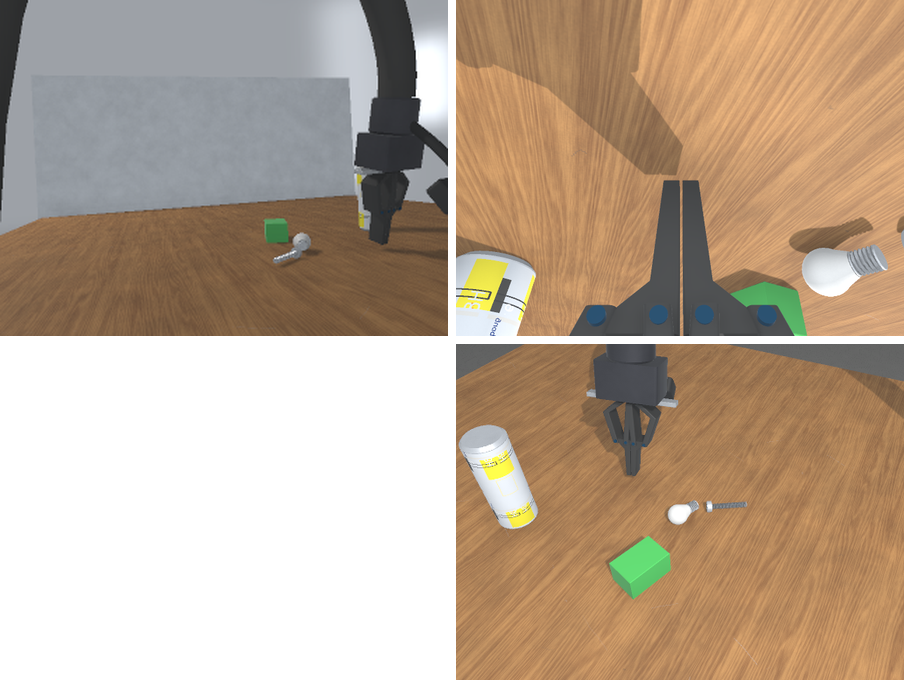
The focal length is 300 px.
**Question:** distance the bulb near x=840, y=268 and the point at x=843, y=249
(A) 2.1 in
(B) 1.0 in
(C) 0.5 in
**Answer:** B

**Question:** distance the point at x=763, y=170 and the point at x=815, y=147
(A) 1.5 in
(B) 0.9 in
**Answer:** B

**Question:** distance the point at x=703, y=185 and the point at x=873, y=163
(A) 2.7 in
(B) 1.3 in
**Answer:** A

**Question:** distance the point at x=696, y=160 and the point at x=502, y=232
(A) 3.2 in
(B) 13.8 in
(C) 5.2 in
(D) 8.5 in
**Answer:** C

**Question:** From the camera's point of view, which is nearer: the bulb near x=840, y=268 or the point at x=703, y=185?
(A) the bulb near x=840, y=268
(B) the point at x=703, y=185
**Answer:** B

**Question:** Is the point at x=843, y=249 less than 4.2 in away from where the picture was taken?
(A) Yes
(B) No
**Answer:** B

